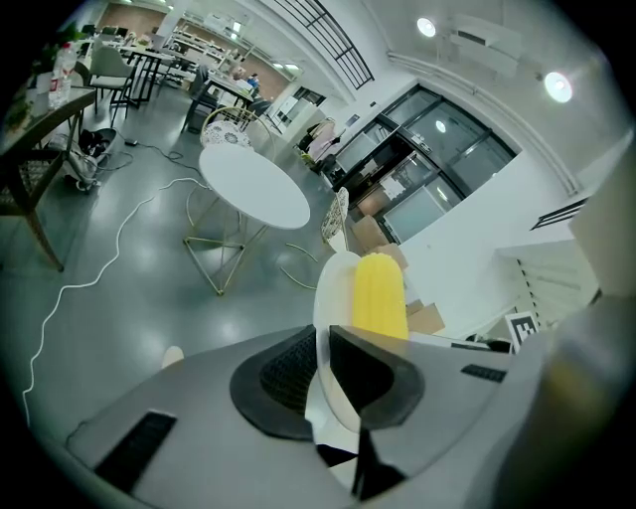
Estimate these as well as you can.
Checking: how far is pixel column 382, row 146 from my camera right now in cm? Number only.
341.4

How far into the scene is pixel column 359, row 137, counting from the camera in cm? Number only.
380.8

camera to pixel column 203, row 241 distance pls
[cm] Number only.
84.0

